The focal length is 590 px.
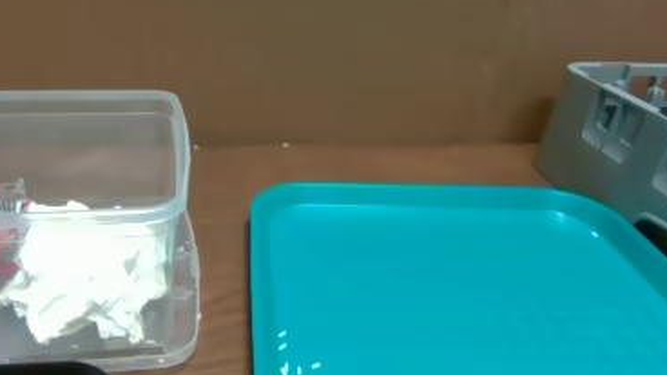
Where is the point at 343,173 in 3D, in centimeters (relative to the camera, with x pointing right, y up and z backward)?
(0.7, 1.4, -57.7)

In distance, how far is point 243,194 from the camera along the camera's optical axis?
51.8 centimetres

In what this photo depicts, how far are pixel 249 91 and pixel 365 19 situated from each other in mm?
135

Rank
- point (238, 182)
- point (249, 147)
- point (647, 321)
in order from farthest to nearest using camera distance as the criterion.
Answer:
point (249, 147) > point (238, 182) > point (647, 321)

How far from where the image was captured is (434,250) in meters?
0.464

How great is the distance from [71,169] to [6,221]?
7.06 inches

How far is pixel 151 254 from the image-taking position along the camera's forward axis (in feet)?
1.024

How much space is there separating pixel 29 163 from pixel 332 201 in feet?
0.822

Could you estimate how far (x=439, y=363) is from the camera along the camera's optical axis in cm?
35.0

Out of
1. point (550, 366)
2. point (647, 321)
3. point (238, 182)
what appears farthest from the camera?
point (238, 182)

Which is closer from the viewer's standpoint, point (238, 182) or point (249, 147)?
point (238, 182)

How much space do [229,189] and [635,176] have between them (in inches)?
13.09

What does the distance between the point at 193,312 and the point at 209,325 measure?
17mm

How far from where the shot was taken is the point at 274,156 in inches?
23.51

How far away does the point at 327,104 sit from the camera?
63.2cm

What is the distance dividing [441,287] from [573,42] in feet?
1.180

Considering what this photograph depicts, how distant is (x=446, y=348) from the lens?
1.191 ft

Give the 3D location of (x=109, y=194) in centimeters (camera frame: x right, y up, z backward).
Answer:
(-18.2, -0.5, -45.9)

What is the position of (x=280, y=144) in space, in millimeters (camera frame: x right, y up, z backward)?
(-59, 46, -628)

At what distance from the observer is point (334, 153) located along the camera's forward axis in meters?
0.621

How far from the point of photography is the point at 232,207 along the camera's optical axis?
496mm

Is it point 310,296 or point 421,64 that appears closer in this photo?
point 310,296

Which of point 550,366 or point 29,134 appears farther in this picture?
point 29,134
